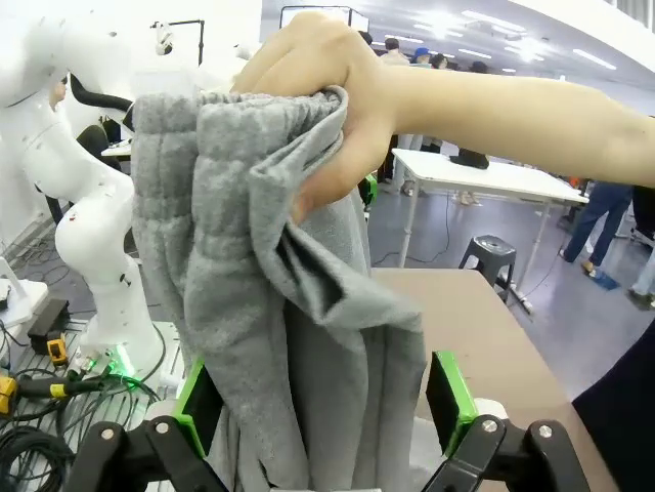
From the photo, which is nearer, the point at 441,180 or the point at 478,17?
the point at 441,180

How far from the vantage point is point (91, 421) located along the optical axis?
0.558 m

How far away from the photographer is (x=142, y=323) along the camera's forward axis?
2.185 feet

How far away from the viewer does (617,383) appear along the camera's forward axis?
0.439 m

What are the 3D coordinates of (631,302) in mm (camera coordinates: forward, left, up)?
(2408, -2620, -406)

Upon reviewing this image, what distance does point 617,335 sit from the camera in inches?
79.86

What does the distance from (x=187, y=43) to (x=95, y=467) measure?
2588mm

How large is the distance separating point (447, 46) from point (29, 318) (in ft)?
21.460

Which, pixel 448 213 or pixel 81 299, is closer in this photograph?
pixel 81 299

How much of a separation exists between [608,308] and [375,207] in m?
2.388

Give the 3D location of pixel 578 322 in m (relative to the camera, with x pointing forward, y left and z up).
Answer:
(2.177, -1.774, -0.471)

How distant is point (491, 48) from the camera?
514.6 centimetres

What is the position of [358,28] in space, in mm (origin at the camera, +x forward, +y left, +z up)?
(4047, -387, 2853)

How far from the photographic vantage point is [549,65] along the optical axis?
4964 mm

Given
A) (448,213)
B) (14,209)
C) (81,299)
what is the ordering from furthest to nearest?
(448,213) → (14,209) → (81,299)

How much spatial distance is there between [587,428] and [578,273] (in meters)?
2.938

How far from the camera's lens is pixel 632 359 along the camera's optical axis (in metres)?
0.417

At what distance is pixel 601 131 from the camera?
0.740 feet

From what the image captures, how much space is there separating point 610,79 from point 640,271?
12.556 feet

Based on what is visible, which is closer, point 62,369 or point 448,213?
point 62,369

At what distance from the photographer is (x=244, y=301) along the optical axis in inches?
4.25

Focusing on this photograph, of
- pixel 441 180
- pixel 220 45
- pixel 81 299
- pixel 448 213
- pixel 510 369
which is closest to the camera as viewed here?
pixel 510 369

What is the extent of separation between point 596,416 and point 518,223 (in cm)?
370.2
